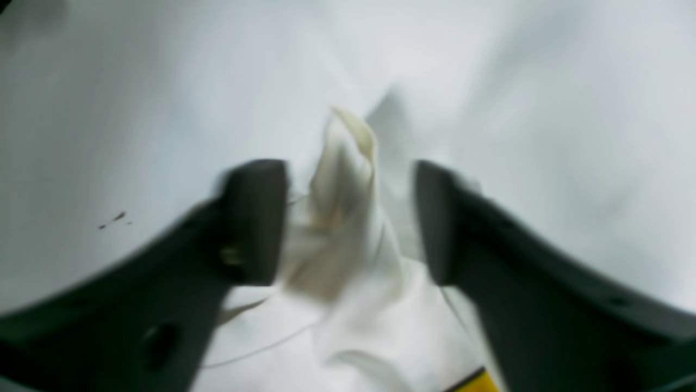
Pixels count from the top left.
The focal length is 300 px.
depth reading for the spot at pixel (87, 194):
0.232m.
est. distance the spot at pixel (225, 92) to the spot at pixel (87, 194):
0.135m.
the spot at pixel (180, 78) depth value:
0.233m.
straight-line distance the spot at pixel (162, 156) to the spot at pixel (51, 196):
0.094m.
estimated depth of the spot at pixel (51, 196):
0.232m.
